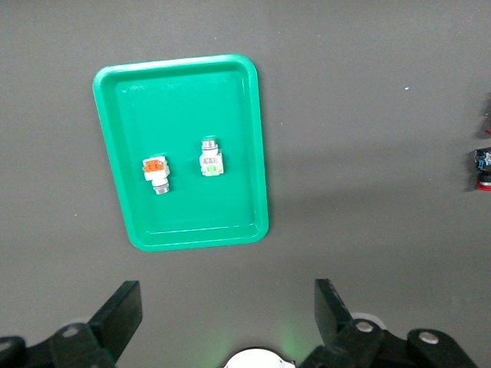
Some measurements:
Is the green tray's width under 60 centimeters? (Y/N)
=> Y
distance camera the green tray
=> around 50.8 centimeters
